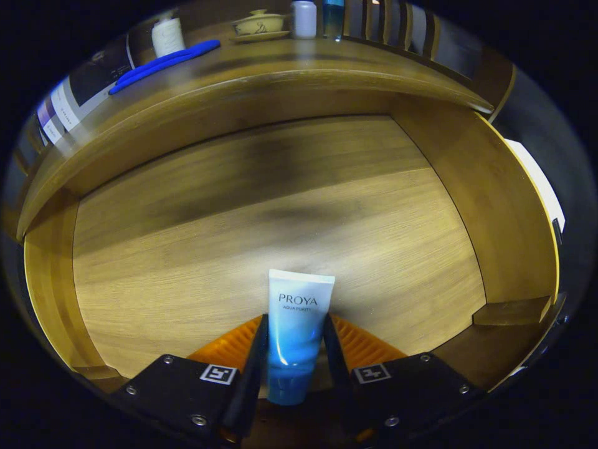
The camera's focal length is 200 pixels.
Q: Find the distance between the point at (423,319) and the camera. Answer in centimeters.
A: About 13.8 centimeters.
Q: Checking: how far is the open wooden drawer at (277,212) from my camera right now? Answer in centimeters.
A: About 17.8 centimeters.
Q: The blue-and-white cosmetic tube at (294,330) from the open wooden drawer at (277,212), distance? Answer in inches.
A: About 4.4 inches.
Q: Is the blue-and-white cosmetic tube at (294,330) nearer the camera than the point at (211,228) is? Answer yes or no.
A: Yes.
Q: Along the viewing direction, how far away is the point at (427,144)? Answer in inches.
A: About 7.4 inches.
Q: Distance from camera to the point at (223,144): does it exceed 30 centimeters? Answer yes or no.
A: No.
